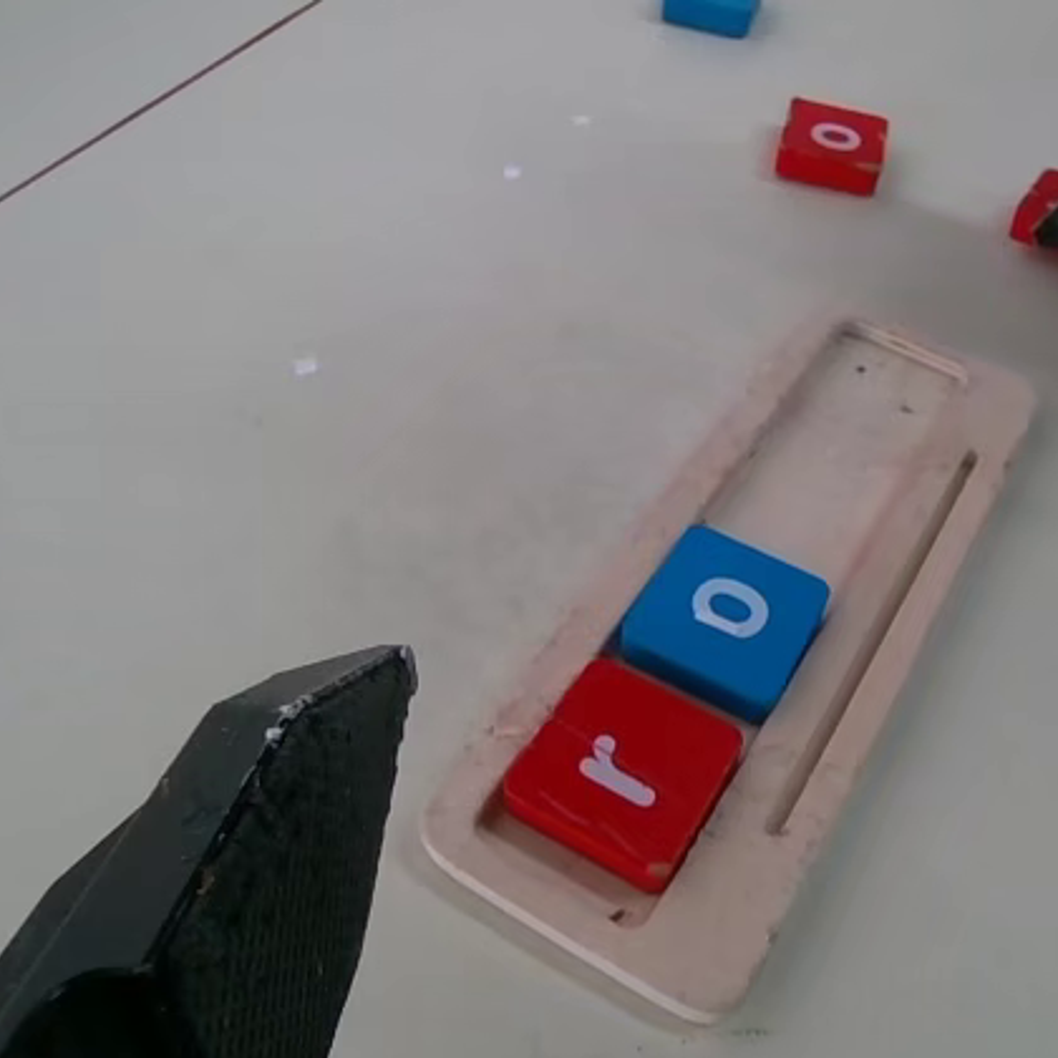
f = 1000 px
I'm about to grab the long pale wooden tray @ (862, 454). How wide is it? The width of the long pale wooden tray @ (862, 454) is 5.9 cm.
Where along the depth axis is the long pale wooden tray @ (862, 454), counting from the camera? The depth of the long pale wooden tray @ (862, 454) is 22.1 cm.
